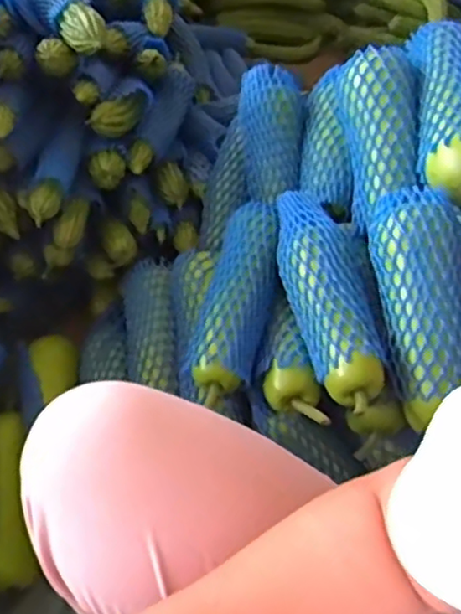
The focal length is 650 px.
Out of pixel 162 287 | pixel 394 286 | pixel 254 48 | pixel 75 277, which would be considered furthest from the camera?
pixel 254 48

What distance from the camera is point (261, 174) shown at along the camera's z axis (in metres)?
0.833

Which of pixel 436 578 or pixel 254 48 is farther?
pixel 254 48

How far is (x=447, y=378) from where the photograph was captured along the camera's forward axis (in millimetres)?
623

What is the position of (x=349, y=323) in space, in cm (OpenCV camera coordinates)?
(11.4, 1.6, 63.5)

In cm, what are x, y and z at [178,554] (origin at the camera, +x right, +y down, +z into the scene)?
(-3.4, 16.2, 41.8)

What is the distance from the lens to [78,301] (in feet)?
2.964

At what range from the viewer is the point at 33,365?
787mm

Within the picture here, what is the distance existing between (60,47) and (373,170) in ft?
1.321

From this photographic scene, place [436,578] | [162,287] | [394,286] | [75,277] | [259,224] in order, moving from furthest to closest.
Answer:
[75,277], [162,287], [259,224], [394,286], [436,578]

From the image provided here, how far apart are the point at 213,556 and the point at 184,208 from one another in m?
0.556

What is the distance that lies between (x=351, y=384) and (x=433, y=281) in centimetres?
12.7

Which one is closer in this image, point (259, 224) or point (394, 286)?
point (394, 286)

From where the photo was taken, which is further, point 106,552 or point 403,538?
point 106,552

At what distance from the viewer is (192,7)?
137.8 cm

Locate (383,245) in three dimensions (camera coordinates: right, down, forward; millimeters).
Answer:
(153, -61, 662)

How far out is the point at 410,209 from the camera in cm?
65.3

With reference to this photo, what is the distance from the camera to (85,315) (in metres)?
0.913

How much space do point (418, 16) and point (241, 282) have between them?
3.246 ft

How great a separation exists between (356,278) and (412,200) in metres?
0.094

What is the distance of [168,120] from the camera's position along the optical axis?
2.964ft

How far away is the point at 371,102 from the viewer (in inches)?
29.09

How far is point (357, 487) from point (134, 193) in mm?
567
